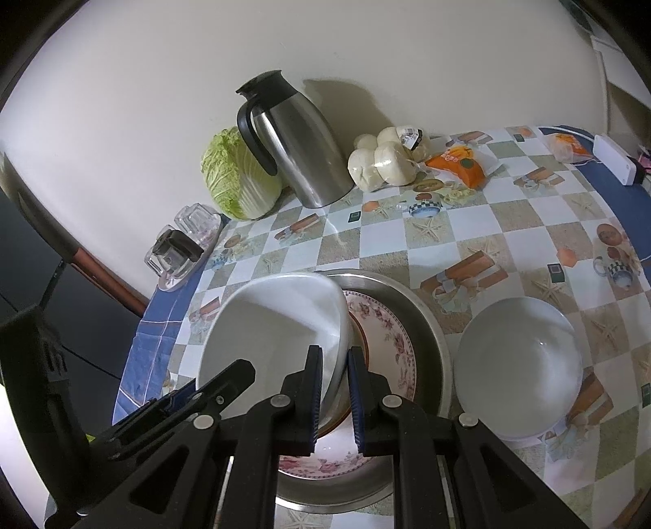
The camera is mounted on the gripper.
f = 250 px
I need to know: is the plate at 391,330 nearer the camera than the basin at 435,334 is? no
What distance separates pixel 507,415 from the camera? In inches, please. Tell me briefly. Maybe 6.3 inches.
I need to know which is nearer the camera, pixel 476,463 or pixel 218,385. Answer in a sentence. That would be pixel 476,463.
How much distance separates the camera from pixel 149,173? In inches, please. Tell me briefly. Estimated at 22.3 inches.
